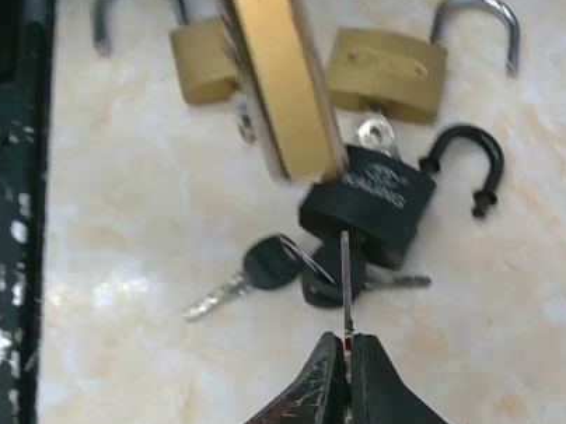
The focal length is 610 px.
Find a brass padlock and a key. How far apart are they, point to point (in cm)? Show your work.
Brass padlock: at (388, 67), depth ≈ 33.9 cm
Key: at (272, 260), depth ≈ 29.5 cm
Difference across the image ≈ 12.3 cm
Depth difference = 33.9 - 29.5 = 4.4 cm
Distance = sqrt(difference across the image^2 + depth difference^2) = sqrt(12.3^2 + 4.4^2) = 13.1 cm
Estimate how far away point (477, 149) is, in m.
0.340
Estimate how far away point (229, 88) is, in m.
0.336
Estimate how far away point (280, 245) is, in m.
0.298
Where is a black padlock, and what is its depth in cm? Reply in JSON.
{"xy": [371, 203], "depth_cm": 28.8}
